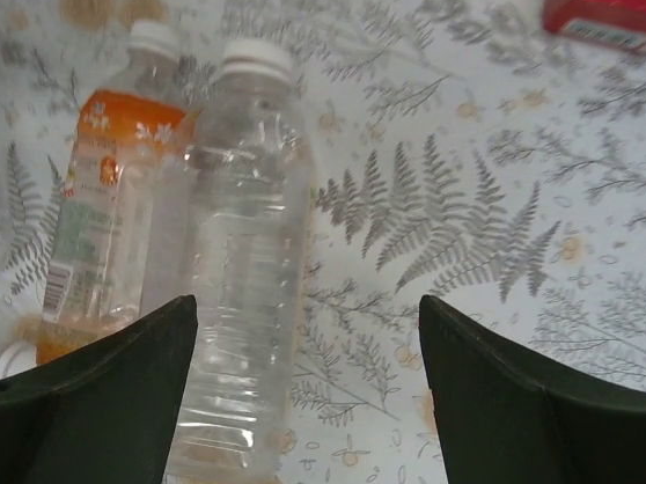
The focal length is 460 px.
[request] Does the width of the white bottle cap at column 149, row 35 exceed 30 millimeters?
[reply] no
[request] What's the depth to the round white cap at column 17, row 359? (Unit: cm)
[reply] ~27.2 centimeters
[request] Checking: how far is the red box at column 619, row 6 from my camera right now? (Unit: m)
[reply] ~0.236 meters
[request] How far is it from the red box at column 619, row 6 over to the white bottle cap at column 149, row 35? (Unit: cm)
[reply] ~25.6 centimeters
